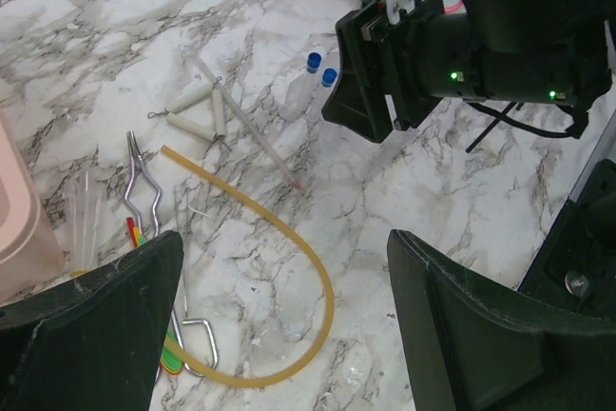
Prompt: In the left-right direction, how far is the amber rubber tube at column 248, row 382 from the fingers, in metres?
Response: Left by 0.043 m.

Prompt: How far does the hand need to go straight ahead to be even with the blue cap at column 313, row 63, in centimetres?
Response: 26.3 cm.

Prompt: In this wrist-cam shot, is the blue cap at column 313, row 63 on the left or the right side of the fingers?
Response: Right.

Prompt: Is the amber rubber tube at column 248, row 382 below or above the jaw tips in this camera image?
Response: Below.

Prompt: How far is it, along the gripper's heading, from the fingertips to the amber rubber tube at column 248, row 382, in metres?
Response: 0.016 m.

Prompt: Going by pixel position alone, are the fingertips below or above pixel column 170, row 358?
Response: Above.

